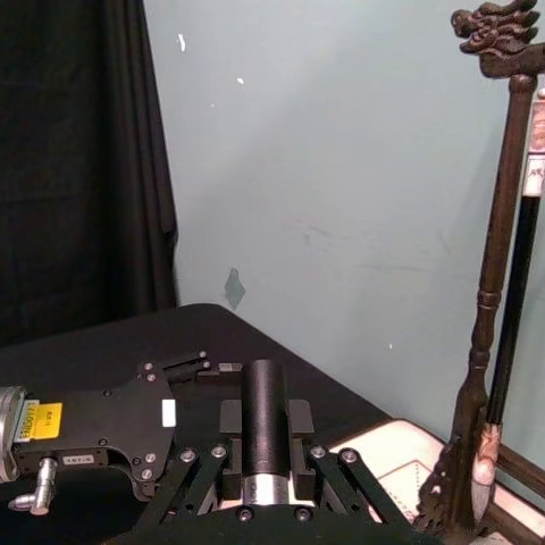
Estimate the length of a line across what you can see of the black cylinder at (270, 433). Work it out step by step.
Physical size ≈ 1.6 cm
Edge pixels: (242, 433), (288, 433)
Apparent size = 288 - 242 = 46 px
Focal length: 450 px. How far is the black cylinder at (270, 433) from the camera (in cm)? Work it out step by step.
Depth = focal length · physical size / apparent size = 450 · 1.6 / 46 = 15.7 cm
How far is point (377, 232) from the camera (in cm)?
46.6
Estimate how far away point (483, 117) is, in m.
0.35
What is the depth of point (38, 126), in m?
0.79
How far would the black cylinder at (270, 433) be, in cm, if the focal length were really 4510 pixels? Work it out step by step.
Depth = focal length · physical size / apparent size = 4510 · 1.6 / 46 = 156.9 cm
